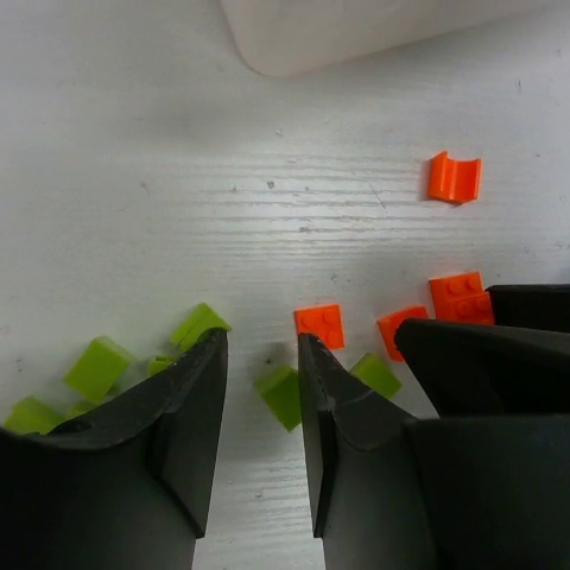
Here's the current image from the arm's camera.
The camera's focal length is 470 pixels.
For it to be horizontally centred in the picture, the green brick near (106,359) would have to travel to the right.
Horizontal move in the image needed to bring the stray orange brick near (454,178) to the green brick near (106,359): left.
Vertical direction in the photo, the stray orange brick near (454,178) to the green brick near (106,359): down.
